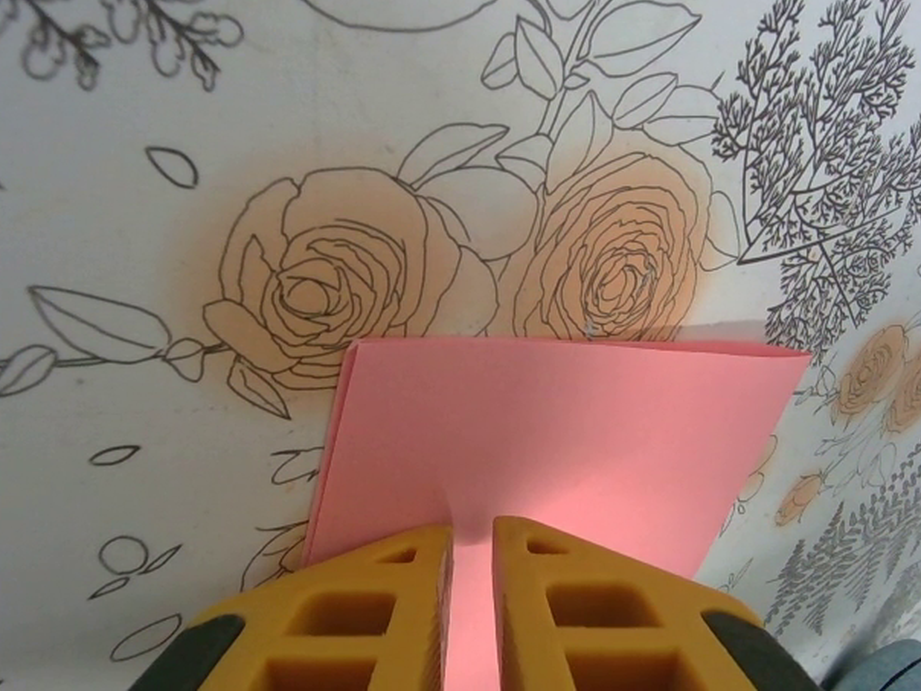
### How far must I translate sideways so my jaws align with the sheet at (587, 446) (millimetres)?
Right by 19 millimeters

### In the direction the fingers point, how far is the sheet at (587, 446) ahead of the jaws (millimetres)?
12 millimeters

